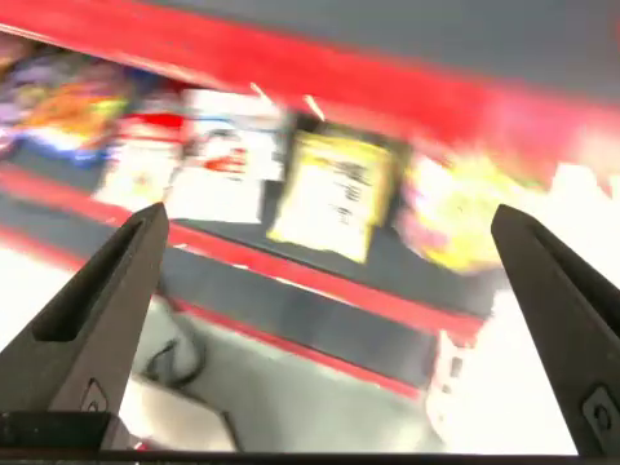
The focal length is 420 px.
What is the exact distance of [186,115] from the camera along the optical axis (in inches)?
26.54

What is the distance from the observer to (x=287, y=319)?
96.1cm

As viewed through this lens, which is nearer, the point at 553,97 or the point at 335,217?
the point at 553,97

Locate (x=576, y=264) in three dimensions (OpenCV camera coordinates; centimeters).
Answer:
(6.0, 0.7, 9.7)

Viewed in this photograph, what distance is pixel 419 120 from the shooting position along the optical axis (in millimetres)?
270

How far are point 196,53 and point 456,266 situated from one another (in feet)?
1.681

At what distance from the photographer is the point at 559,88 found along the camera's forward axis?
240 mm

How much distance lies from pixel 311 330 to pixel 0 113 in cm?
73.2

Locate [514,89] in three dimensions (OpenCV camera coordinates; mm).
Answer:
(116, -81, 246)

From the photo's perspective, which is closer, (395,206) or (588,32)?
(588,32)

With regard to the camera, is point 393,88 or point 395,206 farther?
point 395,206

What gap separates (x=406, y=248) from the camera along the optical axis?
0.660m

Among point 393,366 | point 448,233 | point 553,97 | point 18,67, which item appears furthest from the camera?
point 393,366

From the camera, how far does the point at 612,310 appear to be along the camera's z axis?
8.8cm

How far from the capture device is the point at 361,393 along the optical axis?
0.994m

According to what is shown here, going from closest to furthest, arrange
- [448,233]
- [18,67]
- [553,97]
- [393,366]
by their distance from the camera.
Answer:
[553,97] < [448,233] < [18,67] < [393,366]

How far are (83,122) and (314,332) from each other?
0.620 metres

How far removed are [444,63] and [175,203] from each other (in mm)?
499

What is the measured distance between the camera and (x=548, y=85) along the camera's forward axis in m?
0.240

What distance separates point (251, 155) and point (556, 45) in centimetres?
47.9

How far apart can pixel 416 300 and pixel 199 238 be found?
0.340 m

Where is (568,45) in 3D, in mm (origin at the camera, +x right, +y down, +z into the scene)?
(147, -106, 246)

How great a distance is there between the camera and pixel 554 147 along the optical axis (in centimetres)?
26.3
